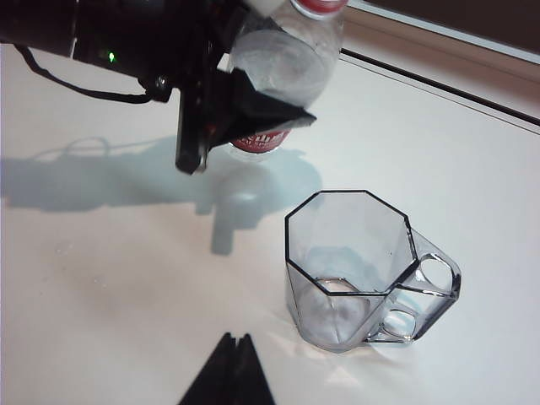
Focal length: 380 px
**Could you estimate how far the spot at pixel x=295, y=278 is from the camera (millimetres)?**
226 millimetres.

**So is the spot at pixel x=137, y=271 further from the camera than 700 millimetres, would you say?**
No.

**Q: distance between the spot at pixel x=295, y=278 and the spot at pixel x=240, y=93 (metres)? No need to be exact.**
0.11 metres.

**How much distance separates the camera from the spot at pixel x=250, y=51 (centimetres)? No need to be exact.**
23 centimetres.

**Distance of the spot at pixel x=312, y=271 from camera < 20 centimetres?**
No.

